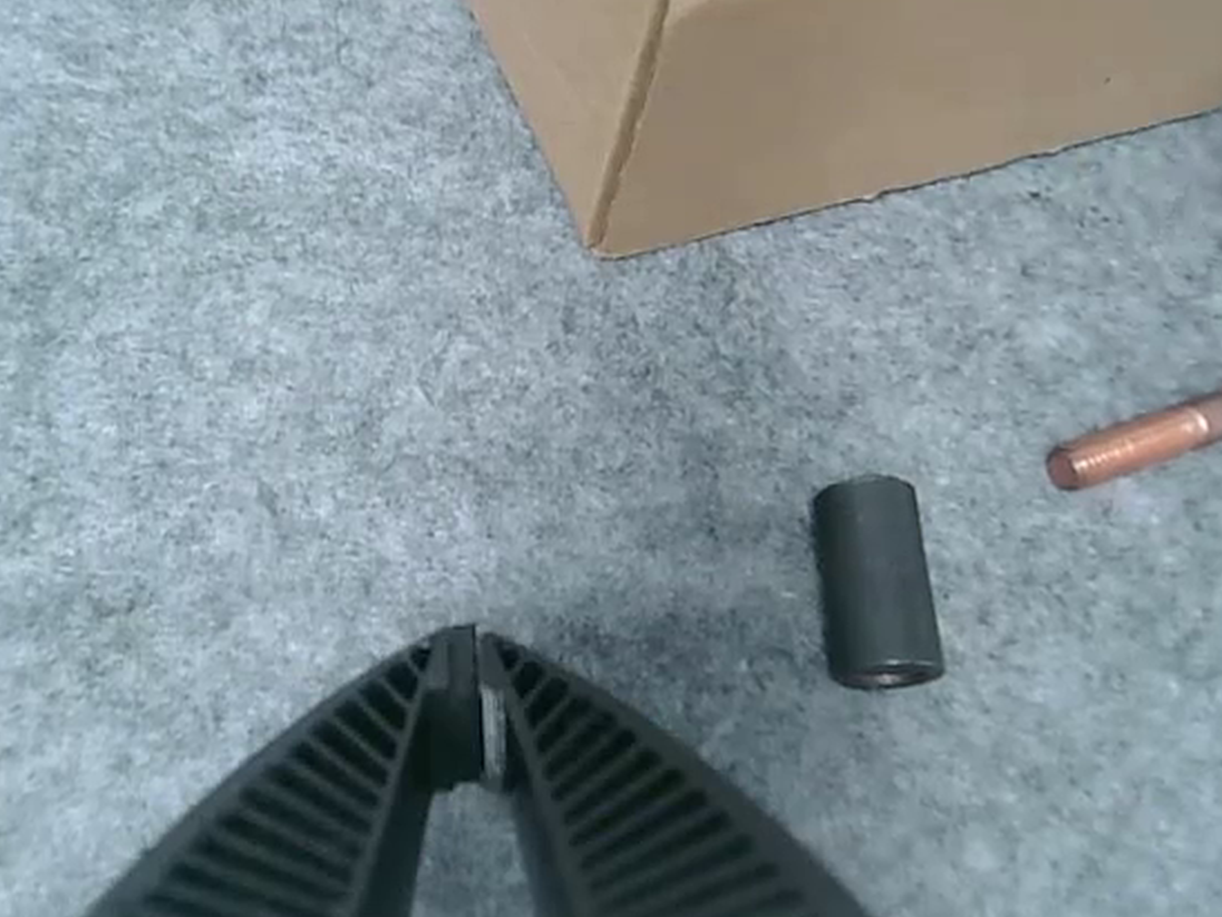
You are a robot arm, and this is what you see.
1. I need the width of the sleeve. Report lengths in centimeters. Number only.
1.8
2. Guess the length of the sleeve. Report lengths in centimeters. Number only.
3.7
